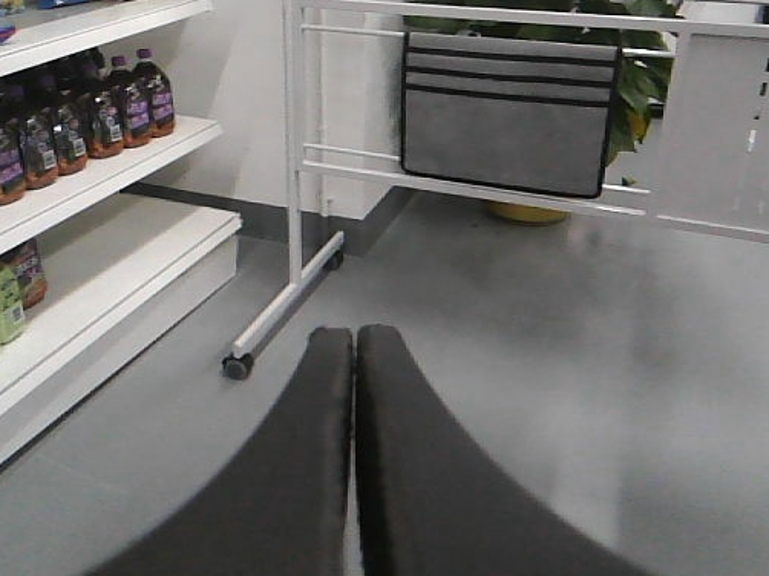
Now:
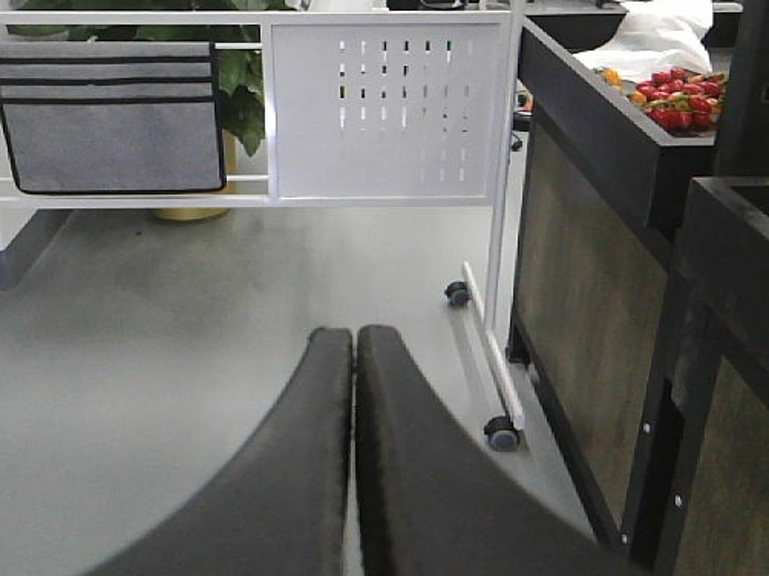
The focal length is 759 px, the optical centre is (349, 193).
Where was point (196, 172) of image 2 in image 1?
[574, 176]
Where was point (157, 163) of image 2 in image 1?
[536, 161]
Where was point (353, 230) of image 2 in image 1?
[704, 263]
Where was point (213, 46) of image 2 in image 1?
[620, 51]
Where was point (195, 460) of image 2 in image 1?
[530, 461]
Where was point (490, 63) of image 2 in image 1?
out of view
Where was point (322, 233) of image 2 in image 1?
[668, 260]
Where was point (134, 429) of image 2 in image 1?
[470, 414]
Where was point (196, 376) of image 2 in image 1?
[531, 378]
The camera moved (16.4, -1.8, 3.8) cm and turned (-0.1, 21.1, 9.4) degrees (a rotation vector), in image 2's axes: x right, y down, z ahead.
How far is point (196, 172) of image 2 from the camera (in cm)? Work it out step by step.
Same point in image 1: (574, 176)
Lens distortion: small
With the camera's turn undone = (574, 176) rotated by (0.1, -21.1, -9.4) degrees = (284, 163)
Shift in x = 284 − 196 = 88 px
Pixels from centre = 284 − 349 = -65 px
Depth = (focal length × move right − pixels from centre × move ahead) ÷ shift = (759 × 16.4 − (-65) × 3.8) ÷ 88 = (12447.6 − (-247)) ÷ 88 = 12694.6 ÷ 88 = 144.3 cm
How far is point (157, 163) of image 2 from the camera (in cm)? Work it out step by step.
Same point in image 1: (536, 161)
Lens distortion: small
With the camera's turn undone = (536, 161) rotated by (0.1, -21.1, -9.4) degrees = (246, 154)
Shift in x = 246 − 157 = 89 px
Pixels from centre = 246 − 349 = -103 px
Depth = (focal length × move right − pixels from centre × move ahead) ÷ shift = (759 × 16.4 − (-103) × 3.8) ÷ 89 = (12447.6 − (-391.4)) ÷ 89 = 12839 ÷ 89 = 144.3 cm
